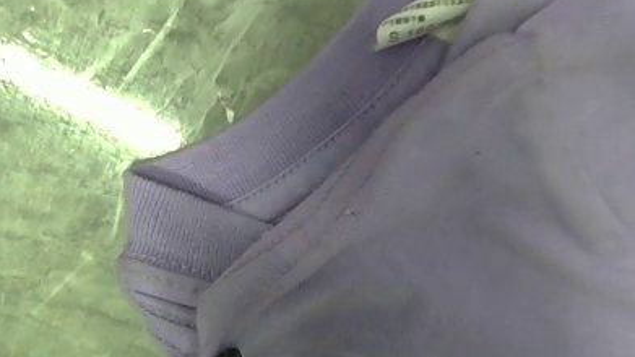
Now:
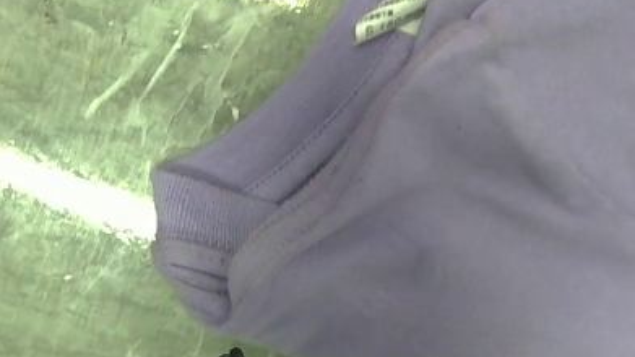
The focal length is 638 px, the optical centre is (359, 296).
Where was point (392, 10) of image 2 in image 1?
[424, 15]
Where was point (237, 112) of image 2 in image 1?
[232, 114]
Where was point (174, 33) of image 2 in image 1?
[162, 15]
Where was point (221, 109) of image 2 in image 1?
[213, 109]
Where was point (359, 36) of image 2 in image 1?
[381, 41]
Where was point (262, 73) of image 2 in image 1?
[264, 71]
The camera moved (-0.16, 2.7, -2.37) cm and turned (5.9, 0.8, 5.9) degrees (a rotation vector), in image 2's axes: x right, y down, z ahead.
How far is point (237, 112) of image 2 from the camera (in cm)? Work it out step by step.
In image 1: (232, 114)
Lens distortion: small
Without the rotation = (232, 114) rotated by (-5.9, -0.8, -5.9) degrees = (211, 197)
Disparity in y = 197 − 112 = 85 px
Pixels from centre = 197 − 296 = -99 px
Depth = (focal length × move down − pixels from centre × move ahead) ÷ disparity = (638 × 2.7 − (-99) × (-2.37)) ÷ 85 = (1722.6 − 234.63) ÷ 85 = 1487.97 ÷ 85 = 17.5 cm
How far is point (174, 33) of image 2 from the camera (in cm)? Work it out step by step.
In image 1: (162, 15)
Lens distortion: small
Without the rotation = (162, 15) rotated by (-5.9, -0.8, -5.9) degrees = (136, 110)
Disparity in y = 110 − 33 = 77 px
Pixels from centre = 110 − 296 = -186 px
Depth = (focal length × move down − pixels from centre × move ahead) ÷ disparity = (638 × 2.7 − (-186) × (-2.37)) ÷ 77 = (1722.6 − 440.82) ÷ 77 = 1281.78 ÷ 77 = 16.6 cm
